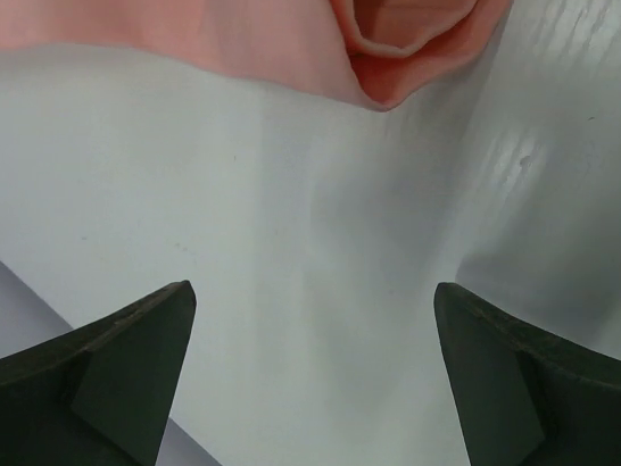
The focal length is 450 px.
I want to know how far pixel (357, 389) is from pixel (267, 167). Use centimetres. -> 11.4 centimetres
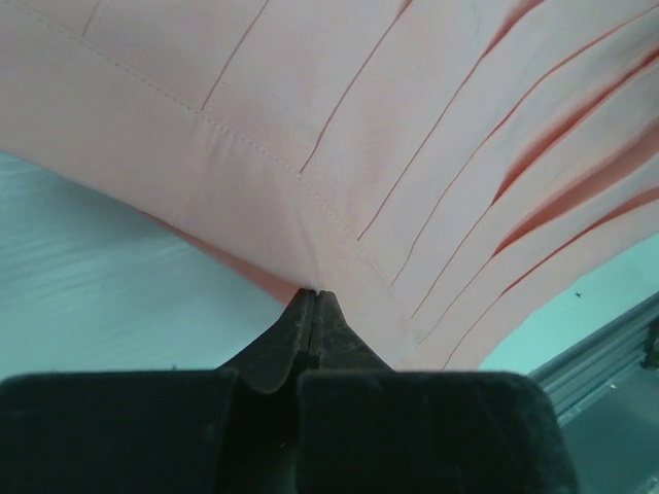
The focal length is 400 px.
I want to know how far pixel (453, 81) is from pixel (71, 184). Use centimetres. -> 19.9 centimetres
